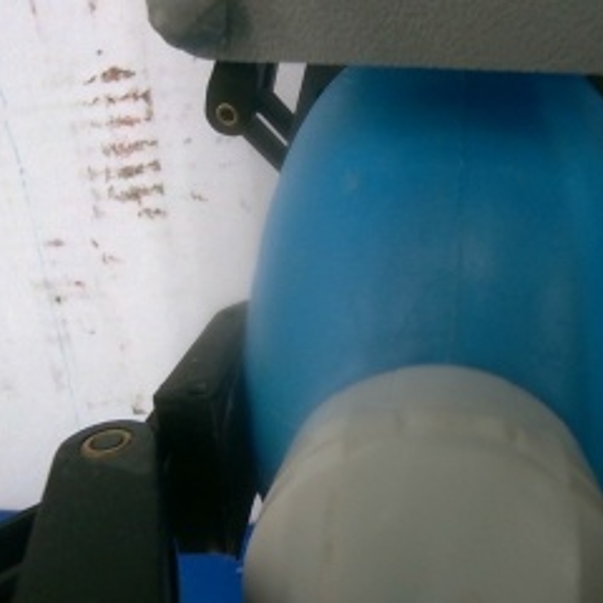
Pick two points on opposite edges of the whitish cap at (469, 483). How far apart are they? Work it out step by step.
Real size ≈ 3.3 cm
Opposite edges: (275, 483), (594, 483)
Apparent size = 594 - 275 = 319 px
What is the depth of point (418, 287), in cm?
6.7
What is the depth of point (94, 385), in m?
0.318
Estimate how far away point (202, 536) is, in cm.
7.6
